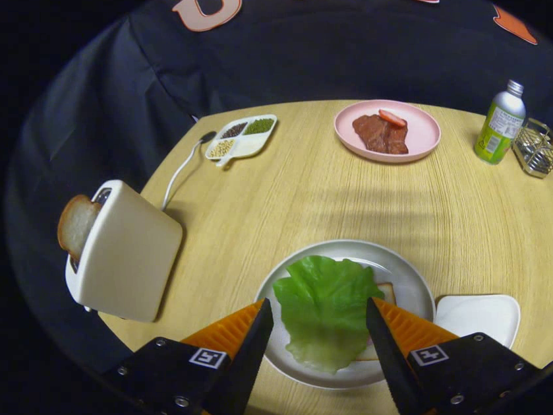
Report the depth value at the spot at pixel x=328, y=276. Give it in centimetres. 22.8 cm
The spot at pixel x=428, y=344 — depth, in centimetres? 6.1 cm
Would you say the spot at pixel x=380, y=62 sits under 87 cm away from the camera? yes
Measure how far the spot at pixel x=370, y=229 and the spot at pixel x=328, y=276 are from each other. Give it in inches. 3.7 in
